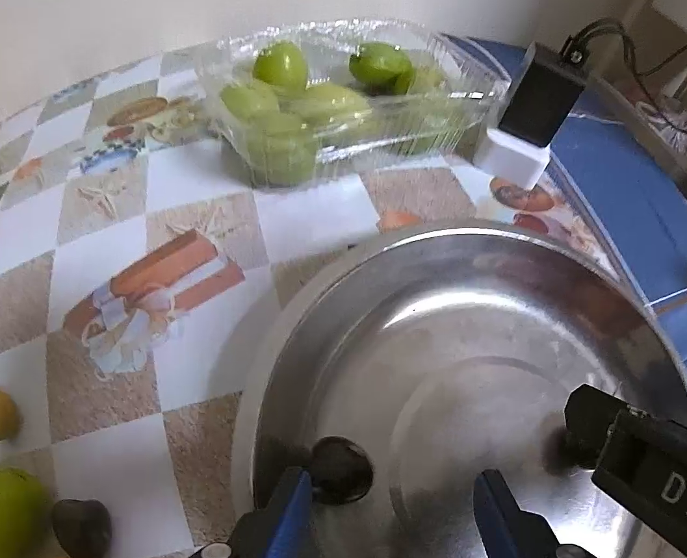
Query: Report the depth value at point (294, 489). I need it in millimeters.
Result: 96 mm.
Query: quick q: point (175, 455) under 300 mm from the cam?
Result: Yes.
Query: How far away from the viewer does point (162, 523) sit? I need it in millimeters.
Result: 132 mm.
